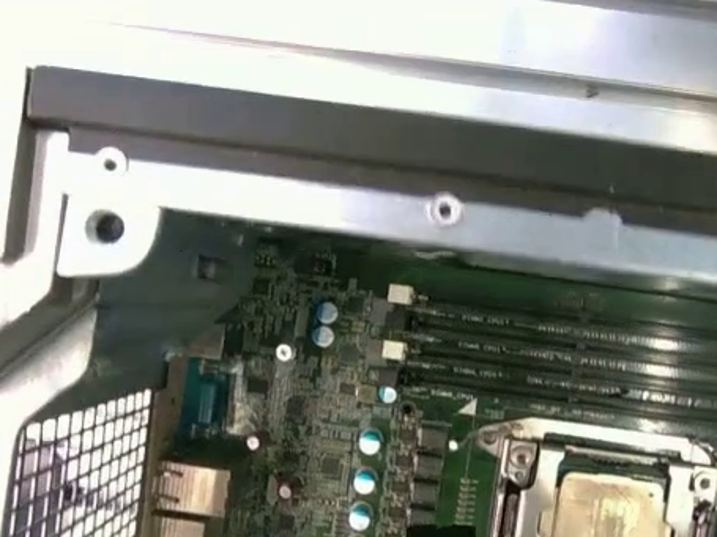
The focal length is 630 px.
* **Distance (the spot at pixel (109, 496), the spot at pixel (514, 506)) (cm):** 14.0
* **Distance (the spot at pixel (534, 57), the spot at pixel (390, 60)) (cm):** 6.2
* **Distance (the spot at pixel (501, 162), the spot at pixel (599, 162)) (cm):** 1.4
